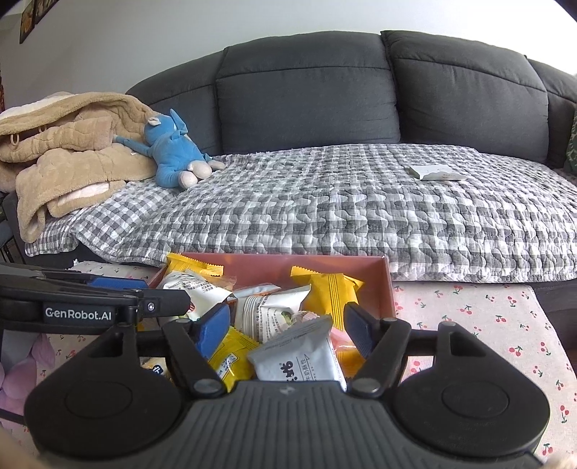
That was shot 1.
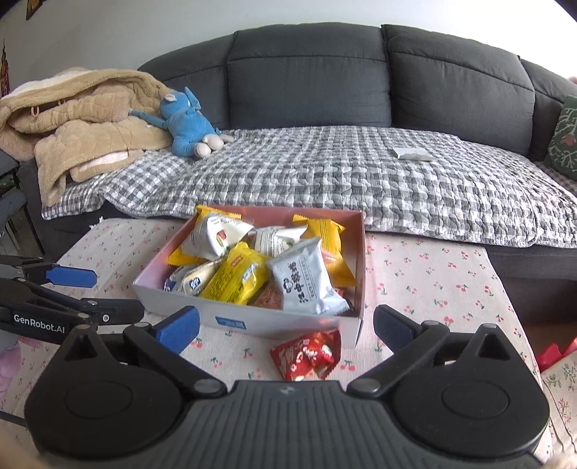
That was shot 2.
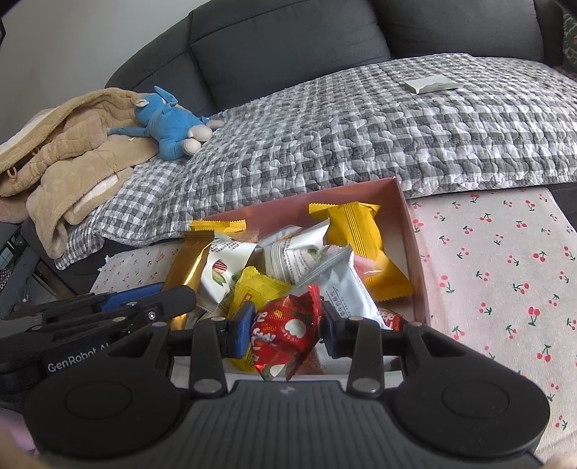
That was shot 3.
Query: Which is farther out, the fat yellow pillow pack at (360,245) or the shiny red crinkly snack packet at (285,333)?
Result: The fat yellow pillow pack
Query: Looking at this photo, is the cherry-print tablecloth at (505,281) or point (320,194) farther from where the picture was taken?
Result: Point (320,194)
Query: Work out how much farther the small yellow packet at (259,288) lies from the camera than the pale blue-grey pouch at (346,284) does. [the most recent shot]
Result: 0.047 m
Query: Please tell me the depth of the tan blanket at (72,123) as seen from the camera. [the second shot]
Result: 0.627 m
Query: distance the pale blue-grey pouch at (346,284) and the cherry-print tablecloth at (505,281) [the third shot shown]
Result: 0.156 m
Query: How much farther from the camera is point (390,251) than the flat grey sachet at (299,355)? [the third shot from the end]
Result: 0.134 m
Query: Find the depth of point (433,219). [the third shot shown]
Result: 0.260 m
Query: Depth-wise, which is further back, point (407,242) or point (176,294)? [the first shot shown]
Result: Point (407,242)
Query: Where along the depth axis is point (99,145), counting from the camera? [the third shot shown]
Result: 0.678 m
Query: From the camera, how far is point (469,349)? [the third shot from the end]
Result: 0.067 m
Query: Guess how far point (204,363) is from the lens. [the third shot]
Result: 0.065 m
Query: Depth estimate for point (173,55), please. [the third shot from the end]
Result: 0.922 m
